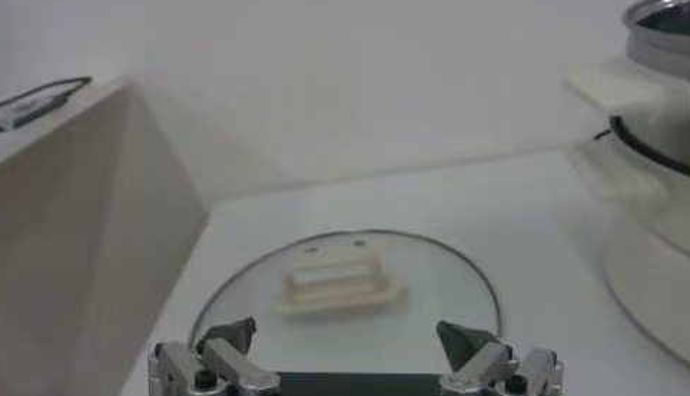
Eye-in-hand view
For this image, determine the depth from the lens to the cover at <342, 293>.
0.398 m

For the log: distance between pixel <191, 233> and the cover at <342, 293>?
0.405 m

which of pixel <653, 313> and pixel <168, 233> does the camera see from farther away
pixel <168, 233>

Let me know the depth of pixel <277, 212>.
0.625 m

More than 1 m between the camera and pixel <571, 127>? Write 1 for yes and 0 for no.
0

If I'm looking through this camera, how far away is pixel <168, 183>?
0.690 m

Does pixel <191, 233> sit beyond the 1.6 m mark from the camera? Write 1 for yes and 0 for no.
0

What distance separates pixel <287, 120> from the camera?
0.645 m

